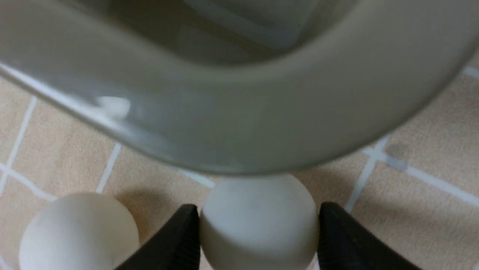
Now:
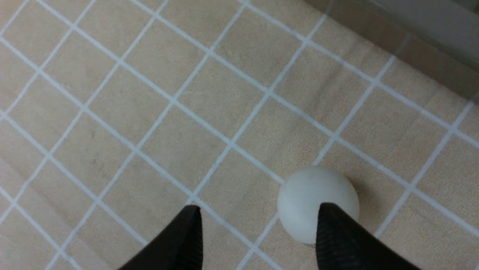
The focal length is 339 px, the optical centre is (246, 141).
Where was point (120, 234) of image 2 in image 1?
out of view
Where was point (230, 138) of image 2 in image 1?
[4, 164]
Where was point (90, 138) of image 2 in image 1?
out of view
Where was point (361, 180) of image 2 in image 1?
[160, 190]
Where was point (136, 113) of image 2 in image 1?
out of view
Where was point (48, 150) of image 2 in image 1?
out of view
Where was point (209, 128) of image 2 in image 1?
out of view
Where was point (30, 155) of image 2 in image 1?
out of view
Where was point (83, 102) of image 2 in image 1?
out of view
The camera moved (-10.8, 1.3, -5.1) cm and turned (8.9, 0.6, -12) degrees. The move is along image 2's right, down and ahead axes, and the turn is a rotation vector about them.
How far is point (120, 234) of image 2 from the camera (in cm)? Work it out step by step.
Same point in image 1: out of view, so can't triangulate
Depth: about 21.0 cm
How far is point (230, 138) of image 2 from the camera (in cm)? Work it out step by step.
Same point in image 1: (4, 164)
Lens distortion: small
Corrected for the turn = (4, 164) rotated by (-8.9, -0.6, 12) degrees = (-9, 165)
Disparity in x = -9 - 230 = -239 px
Pixels from centre = -9 - 246 = -255 px
Depth = (focal length * move right - pixels from centre * move ahead) / disparity = (339 * (-10.8) - (-255) * (-5.1)) / (-239) = (-3661.2 - 1300.5) / (-239) = -4961.7 / (-239) = 20.8 cm
